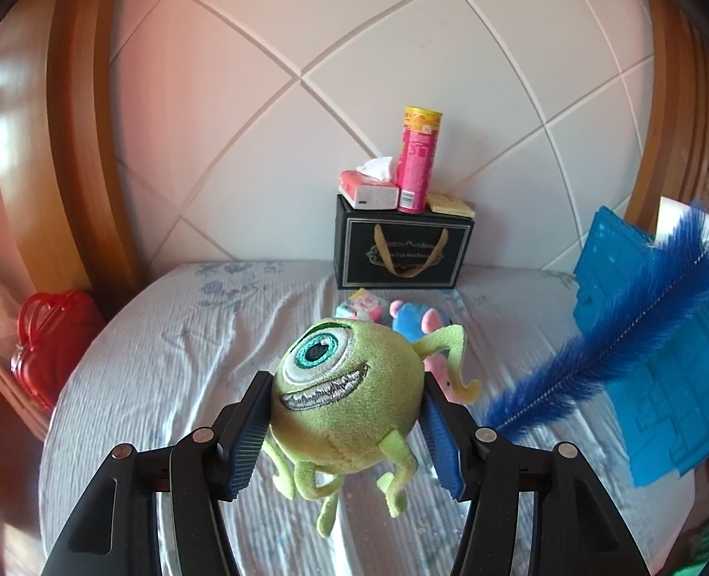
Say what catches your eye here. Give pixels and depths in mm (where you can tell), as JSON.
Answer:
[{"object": "blue feathery brush", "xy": [604, 347]}, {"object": "green one-eyed plush", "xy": [347, 399], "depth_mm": 90}]

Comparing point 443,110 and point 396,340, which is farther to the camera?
point 443,110

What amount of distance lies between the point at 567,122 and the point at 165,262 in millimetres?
1163

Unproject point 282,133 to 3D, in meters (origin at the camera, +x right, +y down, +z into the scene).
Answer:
(-0.149, -0.327, 0.550)

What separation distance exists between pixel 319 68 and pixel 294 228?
0.377 metres

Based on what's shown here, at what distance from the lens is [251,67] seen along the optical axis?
448mm

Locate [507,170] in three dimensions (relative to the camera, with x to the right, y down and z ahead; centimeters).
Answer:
(38.7, -30.0, 63.0)

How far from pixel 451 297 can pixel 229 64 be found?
0.713 meters

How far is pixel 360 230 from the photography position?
0.562m

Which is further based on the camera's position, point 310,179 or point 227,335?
point 310,179

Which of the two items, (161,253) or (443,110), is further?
(161,253)

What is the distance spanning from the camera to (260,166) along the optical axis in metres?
0.586

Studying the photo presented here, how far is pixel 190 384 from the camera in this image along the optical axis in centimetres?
41.1

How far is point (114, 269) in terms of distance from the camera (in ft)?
1.807

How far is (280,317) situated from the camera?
557 mm

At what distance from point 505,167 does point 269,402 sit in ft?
2.471

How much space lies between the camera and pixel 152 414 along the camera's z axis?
35.1cm

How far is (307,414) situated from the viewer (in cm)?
9.0
